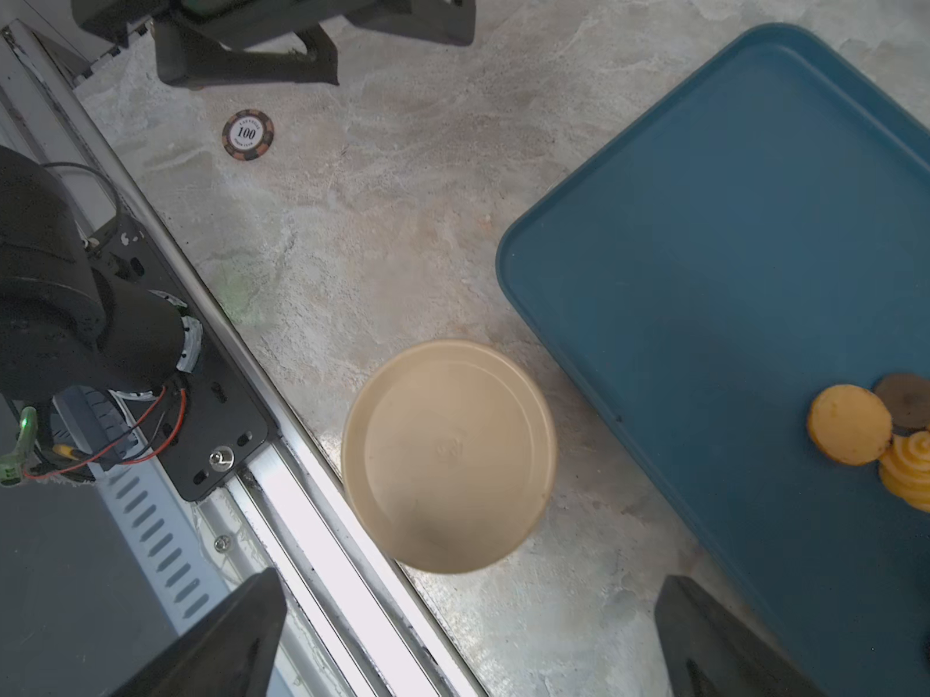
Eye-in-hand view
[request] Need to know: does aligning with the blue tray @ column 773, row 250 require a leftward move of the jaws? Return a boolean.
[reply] False
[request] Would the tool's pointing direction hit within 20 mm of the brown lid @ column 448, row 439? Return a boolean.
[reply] True
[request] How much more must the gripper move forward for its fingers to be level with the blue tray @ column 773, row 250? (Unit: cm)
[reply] About 19.9 cm.
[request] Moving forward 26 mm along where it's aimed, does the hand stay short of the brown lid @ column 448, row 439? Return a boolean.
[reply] True
